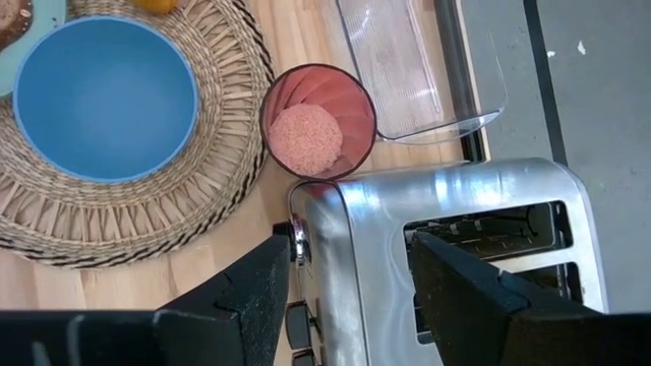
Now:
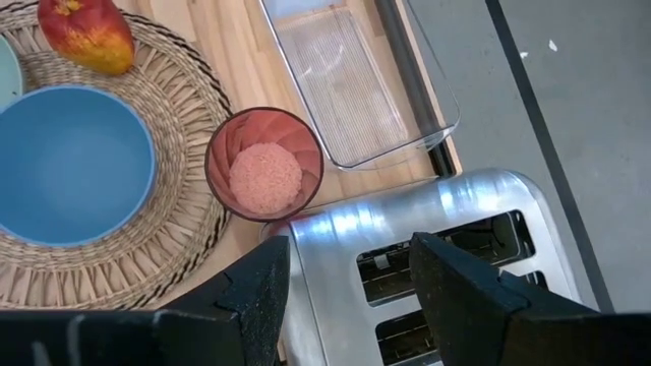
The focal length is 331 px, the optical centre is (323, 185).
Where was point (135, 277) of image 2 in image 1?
[160, 222]
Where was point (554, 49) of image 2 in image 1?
[582, 52]
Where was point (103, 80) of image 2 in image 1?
[144, 19]
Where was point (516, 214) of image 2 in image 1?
[556, 205]
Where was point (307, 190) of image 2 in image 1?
[351, 156]
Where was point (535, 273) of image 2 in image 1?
[566, 265]
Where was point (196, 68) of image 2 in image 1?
[240, 19]
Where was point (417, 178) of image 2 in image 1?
[446, 160]
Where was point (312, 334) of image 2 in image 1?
[352, 295]
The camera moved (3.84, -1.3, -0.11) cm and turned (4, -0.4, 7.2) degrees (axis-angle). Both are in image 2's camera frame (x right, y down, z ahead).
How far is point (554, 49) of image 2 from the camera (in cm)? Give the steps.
In image 1: (582, 52)
Lens distortion: small
Without the rotation = (582, 52) rotated by (-4, 0.4, -7.2) degrees = (561, 47)
Disparity in x = 561 - 554 = 7 px, too small to triangulate
Depth by eye ≈ 154.0 cm
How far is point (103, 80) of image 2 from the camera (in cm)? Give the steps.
In image 1: (144, 19)
Lens distortion: small
Without the rotation = (144, 19) rotated by (-4, 0.4, -7.2) degrees = (135, 70)
Disparity in x = 135 - 103 = 32 px
Pixels from centre = 135 - 323 = -188 px
Depth = (focal length × move right - pixels from centre × move ahead) / disparity = (331 × 3.84 - (-188) × (-0.11)) / 32 = (1271.04 - 20.68) / 32 = 1250.36 / 32 = 39.1 cm
